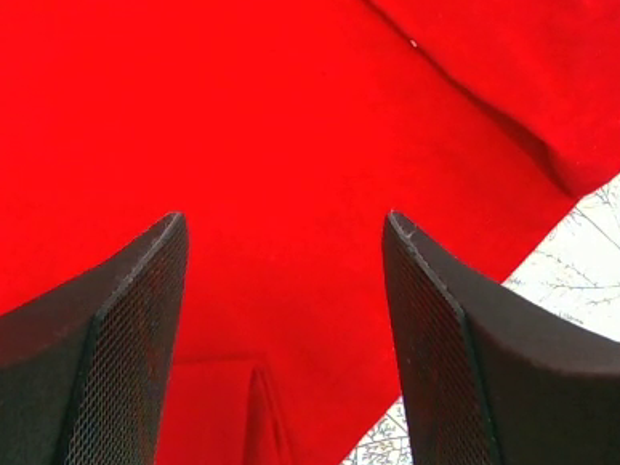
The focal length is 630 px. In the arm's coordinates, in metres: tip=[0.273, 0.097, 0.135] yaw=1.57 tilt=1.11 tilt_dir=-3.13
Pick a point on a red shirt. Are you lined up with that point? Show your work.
Red shirt: at (177, 45)
Going straight down, the gripper lands at: (291, 257)
Gap right in the image ≈ -0.053 m
Gap up in the image ≈ 0.095 m
Image right, in the arm's axes = (cos(yaw), sin(yaw)) = (cos(1.57), sin(1.57)) = (0.001, 1.000)
Image up, in the arm's axes = (-sin(yaw), cos(yaw)) = (-1.000, 0.001)
Move = gap right × image right + gap up × image up = -0.053 × (0.001, 1.000) + 0.095 × (-1.000, 0.001) = (-0.095, -0.053) m
New position = tip + move = (0.273, 0.097) + (-0.095, -0.053) = (0.178, 0.044) m
Length of the move = √((-0.095)² + (-0.053)²) = 0.109 m
Lined up (within 0.02 m)? 0.109 ≥ 0.02, so no
